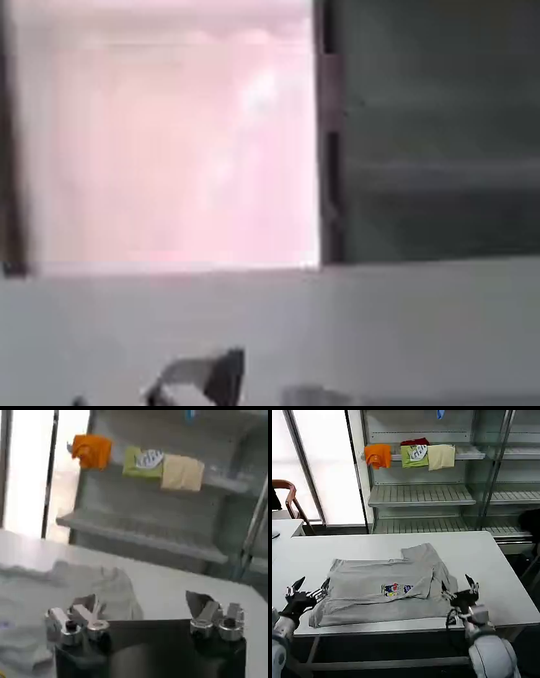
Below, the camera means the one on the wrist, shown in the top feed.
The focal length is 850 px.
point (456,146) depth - 1.31 m
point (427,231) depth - 1.60 m
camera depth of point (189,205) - 1.88 m
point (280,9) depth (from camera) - 1.73 m
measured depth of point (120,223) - 1.91 m
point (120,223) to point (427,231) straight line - 0.70 m
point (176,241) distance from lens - 1.91 m
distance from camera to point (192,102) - 1.81 m
